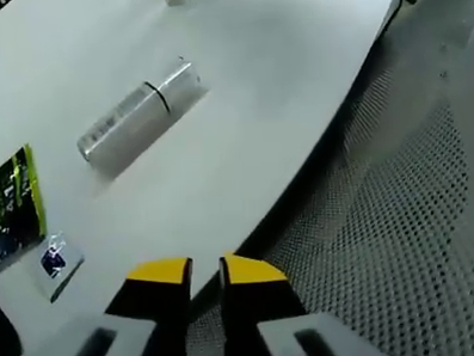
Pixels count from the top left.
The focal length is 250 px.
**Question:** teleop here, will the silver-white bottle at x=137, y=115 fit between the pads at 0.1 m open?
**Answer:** yep

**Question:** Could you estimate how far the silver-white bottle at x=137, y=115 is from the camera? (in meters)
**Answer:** around 0.200 m

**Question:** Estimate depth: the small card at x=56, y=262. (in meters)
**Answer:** around 0.171 m

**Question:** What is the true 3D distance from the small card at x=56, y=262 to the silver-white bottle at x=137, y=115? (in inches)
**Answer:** around 5.9 in

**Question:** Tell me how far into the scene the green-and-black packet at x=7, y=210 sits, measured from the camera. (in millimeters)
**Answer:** around 198 mm

